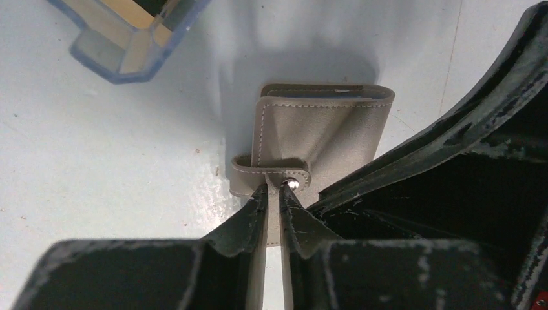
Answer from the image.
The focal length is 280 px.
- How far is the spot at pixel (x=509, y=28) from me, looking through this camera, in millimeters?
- 166mm
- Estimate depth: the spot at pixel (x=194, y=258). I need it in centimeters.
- 3.3cm
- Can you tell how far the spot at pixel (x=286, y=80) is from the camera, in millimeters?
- 139mm
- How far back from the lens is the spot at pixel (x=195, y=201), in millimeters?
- 161mm
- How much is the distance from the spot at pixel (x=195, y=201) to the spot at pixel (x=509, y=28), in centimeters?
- 21.4cm
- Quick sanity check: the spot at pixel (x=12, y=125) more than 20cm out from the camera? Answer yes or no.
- no
